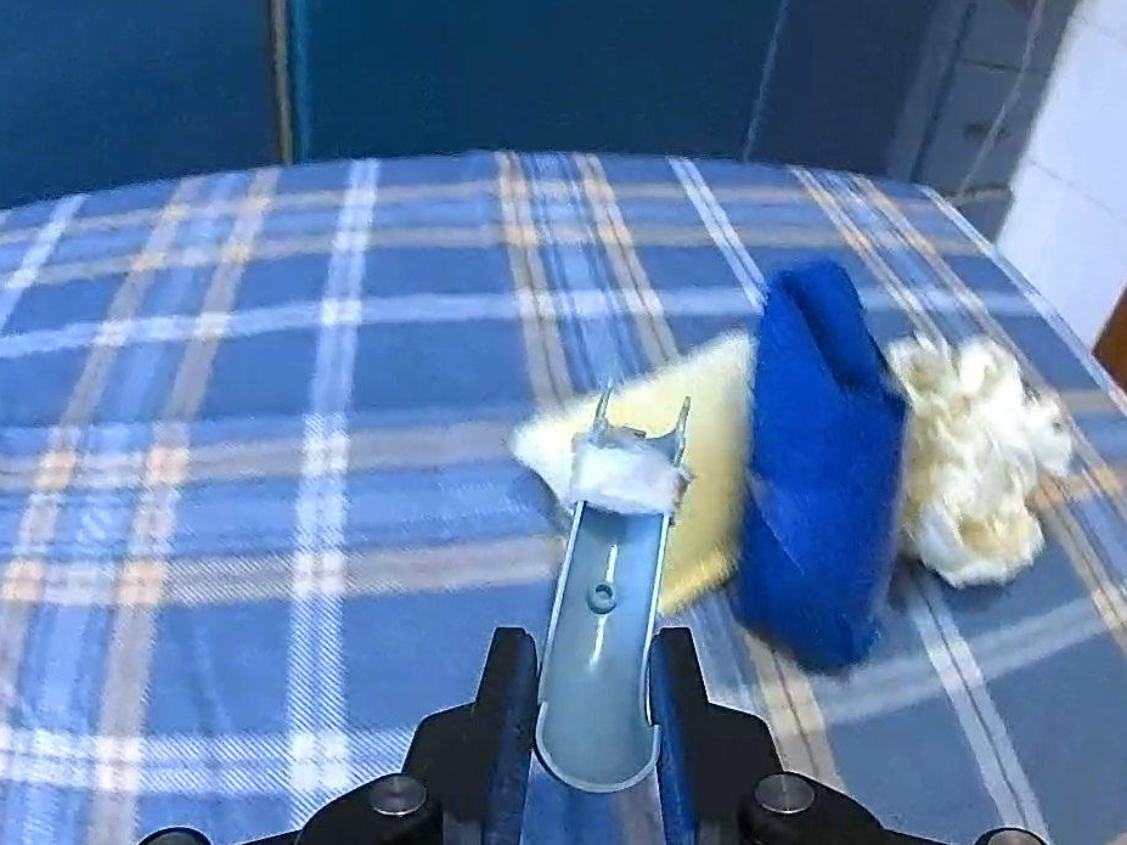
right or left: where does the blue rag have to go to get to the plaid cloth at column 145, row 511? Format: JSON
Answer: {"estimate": "left"}
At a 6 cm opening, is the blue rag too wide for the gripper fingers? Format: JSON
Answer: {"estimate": false}
